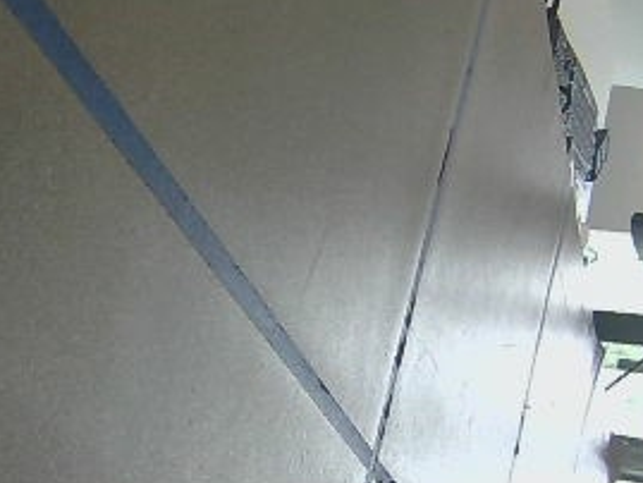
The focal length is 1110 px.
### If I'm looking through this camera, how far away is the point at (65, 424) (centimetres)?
~29.8 cm

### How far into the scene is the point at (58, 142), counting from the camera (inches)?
~11.1 in

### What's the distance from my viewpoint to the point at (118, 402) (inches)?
~12.7 in

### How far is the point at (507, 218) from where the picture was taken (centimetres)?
~79.6 cm

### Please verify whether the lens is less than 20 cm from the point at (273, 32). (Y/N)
N

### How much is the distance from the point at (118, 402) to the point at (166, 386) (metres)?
~0.029 m

